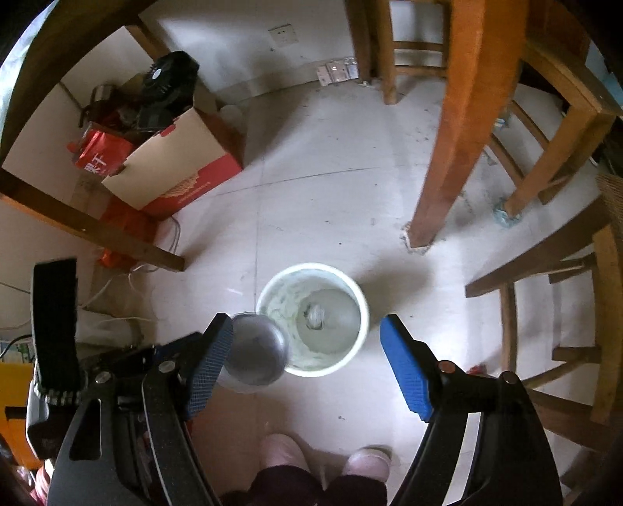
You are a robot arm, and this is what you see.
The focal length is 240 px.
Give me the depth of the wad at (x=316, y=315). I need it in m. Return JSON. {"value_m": 0.512}
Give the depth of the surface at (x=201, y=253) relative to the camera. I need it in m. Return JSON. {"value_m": 0.667}
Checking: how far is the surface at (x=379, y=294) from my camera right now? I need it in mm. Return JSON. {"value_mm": 511}
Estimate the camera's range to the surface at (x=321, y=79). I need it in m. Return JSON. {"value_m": 0.732}
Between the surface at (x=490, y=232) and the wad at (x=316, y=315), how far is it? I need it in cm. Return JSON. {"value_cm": 48.1}
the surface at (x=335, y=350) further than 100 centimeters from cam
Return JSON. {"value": false}
